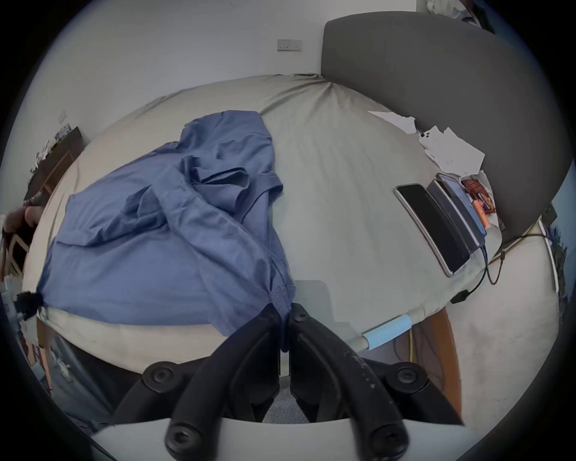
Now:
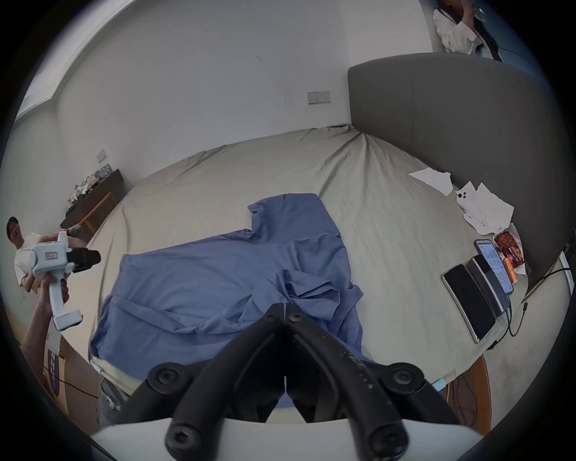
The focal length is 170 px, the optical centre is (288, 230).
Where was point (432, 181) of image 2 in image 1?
[393, 121]
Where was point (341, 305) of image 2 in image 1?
[249, 190]
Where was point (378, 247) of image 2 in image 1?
[314, 152]
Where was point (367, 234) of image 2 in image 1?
[303, 141]
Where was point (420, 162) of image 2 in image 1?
[384, 107]
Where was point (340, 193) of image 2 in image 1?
[285, 113]
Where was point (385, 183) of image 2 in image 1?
[338, 111]
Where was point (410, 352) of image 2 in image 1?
[352, 267]
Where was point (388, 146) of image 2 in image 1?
[352, 92]
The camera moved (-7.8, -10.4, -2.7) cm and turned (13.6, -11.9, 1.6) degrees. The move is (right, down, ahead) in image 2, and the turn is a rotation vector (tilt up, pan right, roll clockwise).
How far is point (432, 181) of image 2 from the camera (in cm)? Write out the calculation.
Match in image 1: (393, 121)
Lens distortion: too large to triangulate
Estimated depth ≈ 43.9 cm
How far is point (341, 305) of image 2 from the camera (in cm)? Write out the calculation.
Match in image 1: (249, 190)
Lens distortion: too large to triangulate
Estimated depth ≈ 21.3 cm
